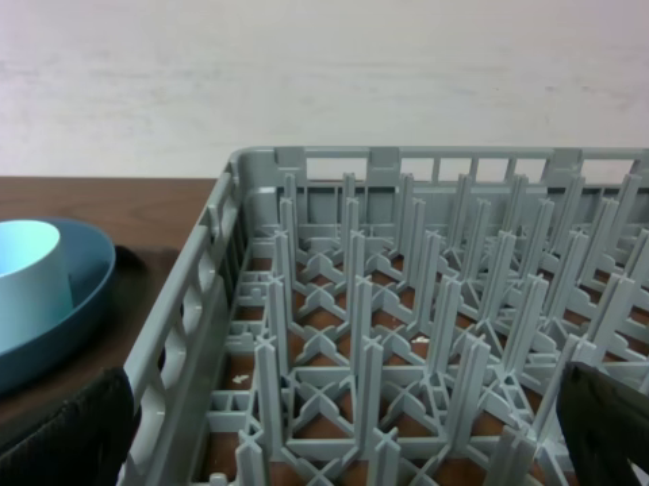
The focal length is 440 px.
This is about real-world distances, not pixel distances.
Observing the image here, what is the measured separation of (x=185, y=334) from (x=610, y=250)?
0.399 meters

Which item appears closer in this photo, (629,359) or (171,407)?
(171,407)

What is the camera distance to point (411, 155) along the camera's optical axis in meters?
0.427

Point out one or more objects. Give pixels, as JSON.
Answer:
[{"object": "grey peg-lattice rack", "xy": [448, 272]}]

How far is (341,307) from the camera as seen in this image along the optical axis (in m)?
0.364

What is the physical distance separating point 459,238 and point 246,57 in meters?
0.334

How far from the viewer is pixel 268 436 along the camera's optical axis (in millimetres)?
240

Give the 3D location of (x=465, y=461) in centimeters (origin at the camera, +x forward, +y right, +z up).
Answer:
(24.6, 8.0, -12.4)

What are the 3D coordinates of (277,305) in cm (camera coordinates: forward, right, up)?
(27.7, -2.9, -3.9)

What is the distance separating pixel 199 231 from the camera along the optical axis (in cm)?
29.2

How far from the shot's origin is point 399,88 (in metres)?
0.544

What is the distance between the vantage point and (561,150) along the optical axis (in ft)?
1.367

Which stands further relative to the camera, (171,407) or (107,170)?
(107,170)

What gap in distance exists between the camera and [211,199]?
33.3 cm

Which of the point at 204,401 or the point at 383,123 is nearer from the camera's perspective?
the point at 204,401

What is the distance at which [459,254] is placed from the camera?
42.3 centimetres

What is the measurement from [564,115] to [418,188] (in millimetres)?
260

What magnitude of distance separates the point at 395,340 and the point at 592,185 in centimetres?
28.3
